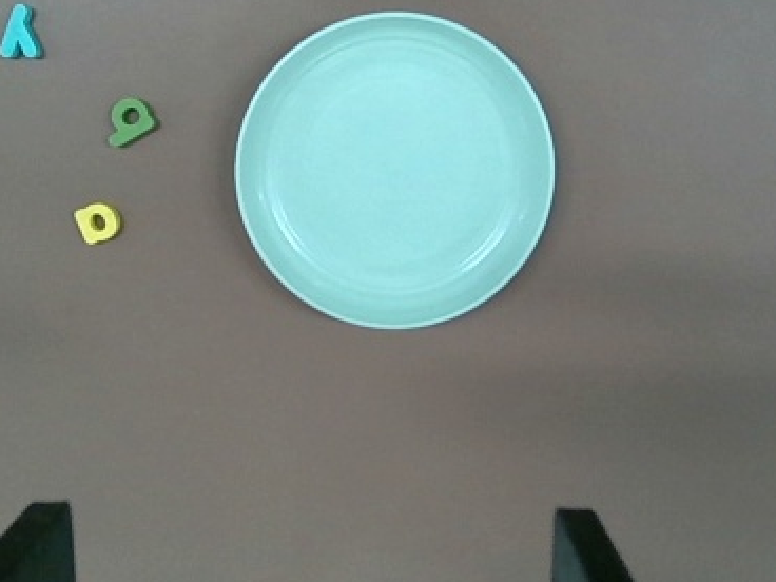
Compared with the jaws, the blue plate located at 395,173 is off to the right.
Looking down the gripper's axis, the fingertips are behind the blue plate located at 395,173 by 37.3 centimeters.
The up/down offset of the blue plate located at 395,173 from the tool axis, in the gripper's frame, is 5.3 centimeters up.
